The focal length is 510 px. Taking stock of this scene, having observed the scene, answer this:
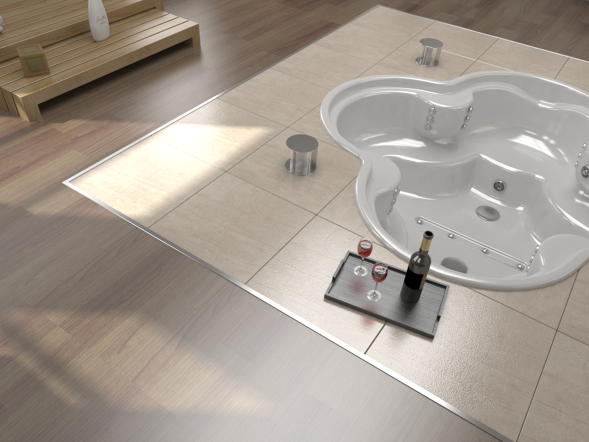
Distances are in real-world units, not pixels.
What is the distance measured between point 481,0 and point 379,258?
11.0 ft

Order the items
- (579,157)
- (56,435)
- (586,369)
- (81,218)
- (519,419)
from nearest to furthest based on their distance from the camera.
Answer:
(56,435) → (519,419) → (586,369) → (81,218) → (579,157)

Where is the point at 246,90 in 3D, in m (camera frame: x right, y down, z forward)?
(-0.28, -0.76, 2.97)

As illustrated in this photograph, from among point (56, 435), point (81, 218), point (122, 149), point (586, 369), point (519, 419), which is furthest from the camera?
point (122, 149)

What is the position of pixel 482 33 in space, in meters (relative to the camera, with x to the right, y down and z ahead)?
(1.40, -1.40, 3.80)

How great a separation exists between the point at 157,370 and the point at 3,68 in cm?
205

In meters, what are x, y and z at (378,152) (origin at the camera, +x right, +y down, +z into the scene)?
(0.53, -0.44, 3.26)

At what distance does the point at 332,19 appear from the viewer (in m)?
3.87

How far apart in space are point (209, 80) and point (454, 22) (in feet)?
6.84

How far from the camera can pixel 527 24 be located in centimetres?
399

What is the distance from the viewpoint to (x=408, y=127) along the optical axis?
3299 mm

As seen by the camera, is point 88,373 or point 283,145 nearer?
point 88,373

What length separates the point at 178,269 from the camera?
1906 mm

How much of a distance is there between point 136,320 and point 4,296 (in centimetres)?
48

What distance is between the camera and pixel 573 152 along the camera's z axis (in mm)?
3190

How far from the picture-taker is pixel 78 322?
171 centimetres

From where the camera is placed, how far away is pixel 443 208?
3.26m

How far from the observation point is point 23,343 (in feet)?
5.37

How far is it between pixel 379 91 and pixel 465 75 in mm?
568

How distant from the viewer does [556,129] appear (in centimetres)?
328

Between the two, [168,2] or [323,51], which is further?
[168,2]

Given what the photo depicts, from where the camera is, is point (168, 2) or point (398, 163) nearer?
point (398, 163)

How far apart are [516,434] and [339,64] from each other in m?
2.45
